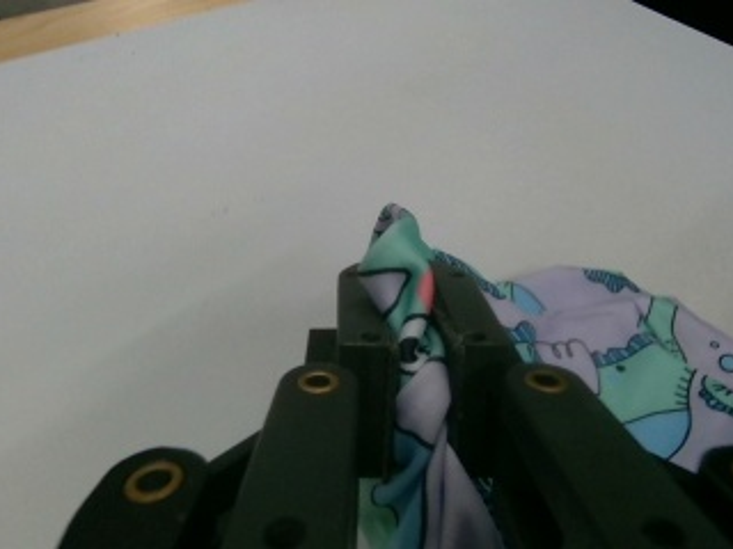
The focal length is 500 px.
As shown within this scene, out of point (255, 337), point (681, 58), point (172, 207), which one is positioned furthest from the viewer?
point (681, 58)

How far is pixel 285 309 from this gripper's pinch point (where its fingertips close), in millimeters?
94

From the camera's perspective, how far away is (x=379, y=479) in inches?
3.29

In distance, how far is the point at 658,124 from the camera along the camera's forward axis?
12.58 inches

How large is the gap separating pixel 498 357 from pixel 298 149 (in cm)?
20.5

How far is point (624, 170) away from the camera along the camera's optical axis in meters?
0.285

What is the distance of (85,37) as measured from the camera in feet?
1.115

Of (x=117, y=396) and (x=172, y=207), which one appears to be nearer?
(x=117, y=396)

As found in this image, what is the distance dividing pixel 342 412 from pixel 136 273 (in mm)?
163

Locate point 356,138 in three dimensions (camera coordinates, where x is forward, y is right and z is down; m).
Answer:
(0.274, -0.006, -0.075)

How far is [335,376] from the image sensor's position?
0.075 m

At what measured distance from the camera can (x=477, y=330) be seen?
0.276 ft

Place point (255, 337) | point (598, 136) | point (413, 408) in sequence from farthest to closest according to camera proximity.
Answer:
point (598, 136) > point (255, 337) > point (413, 408)

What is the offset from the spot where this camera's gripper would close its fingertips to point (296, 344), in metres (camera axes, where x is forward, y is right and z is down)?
(0.076, -0.032, 0.019)

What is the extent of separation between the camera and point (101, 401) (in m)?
0.166

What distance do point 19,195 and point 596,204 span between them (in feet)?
0.922

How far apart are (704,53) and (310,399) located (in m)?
0.460

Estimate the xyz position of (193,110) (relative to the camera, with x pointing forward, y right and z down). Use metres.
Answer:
(0.271, -0.096, -0.091)

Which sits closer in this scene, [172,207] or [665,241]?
[172,207]

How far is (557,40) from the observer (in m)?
0.376

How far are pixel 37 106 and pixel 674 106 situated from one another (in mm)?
389

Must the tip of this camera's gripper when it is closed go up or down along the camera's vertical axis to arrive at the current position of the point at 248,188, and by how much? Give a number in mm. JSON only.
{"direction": "up", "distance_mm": 49}

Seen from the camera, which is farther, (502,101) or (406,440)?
(502,101)

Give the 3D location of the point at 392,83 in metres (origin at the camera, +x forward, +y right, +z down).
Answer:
(0.313, 0.016, -0.120)

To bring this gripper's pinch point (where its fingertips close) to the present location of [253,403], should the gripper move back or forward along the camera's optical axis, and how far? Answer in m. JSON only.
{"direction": "forward", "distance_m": 0.059}

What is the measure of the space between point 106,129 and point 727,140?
0.367 m

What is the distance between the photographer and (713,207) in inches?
10.83
